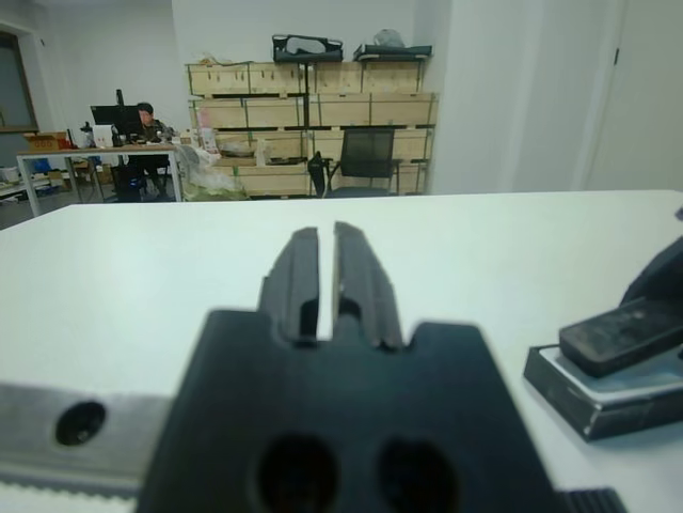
Depth estimate for pixel (522,254), please. 0.37m.
Estimate how far from the lens pixel (419,310) is. 0.26m.
Can you tell how far pixel (74,50) is from the camera? 3.38m.
Any idea how far pixel (419,310) is from pixel (591,75)? 2.58m.
